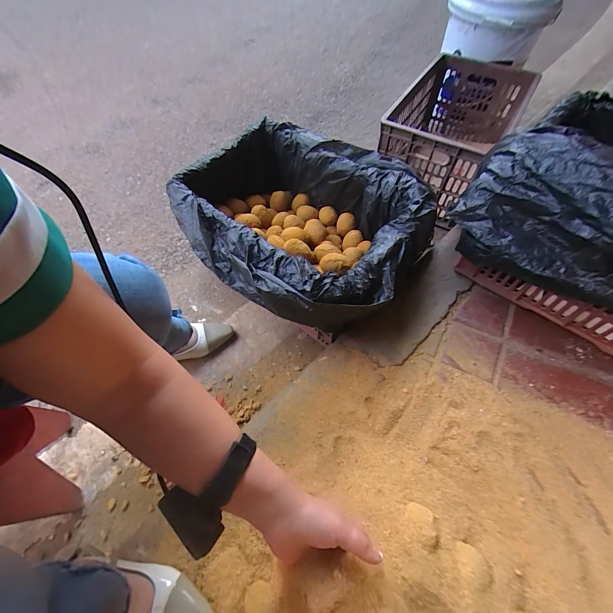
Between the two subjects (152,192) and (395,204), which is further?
(152,192)

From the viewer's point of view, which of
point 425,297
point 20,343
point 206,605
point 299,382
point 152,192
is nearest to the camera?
point 20,343

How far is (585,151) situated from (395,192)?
0.941 ft

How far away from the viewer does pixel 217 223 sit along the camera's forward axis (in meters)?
0.600

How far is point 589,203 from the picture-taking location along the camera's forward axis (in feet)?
1.263

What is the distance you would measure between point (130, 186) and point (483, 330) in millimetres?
1158

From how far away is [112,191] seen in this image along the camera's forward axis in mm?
1001

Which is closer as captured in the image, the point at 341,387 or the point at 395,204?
the point at 341,387

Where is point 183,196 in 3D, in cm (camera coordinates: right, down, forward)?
(-25.9, -23.0, 62.0)

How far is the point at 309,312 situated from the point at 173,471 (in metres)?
0.295

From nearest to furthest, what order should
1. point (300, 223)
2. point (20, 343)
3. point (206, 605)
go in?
point (20, 343), point (206, 605), point (300, 223)

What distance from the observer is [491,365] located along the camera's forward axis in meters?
0.550

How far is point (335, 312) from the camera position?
1.643ft

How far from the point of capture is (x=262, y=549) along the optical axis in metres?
0.414

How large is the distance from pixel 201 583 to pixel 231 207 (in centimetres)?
76.1

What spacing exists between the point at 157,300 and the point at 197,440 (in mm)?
151

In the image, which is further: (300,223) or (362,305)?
(300,223)

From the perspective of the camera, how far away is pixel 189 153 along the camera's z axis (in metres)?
1.153

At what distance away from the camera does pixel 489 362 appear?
0.553 metres

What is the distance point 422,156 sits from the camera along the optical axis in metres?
0.765

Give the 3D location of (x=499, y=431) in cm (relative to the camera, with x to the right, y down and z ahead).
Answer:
(31.7, 20.5, 48.5)

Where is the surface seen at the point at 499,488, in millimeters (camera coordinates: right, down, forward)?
(287, 271, 439)

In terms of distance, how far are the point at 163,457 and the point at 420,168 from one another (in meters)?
0.850
